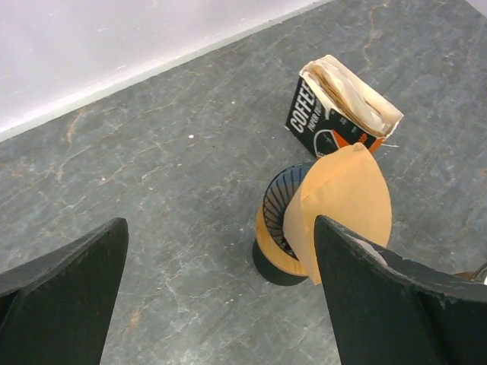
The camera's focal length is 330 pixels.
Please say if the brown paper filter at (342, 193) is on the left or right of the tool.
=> Right.
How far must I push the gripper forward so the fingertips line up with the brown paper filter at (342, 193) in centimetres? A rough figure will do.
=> 7 cm.
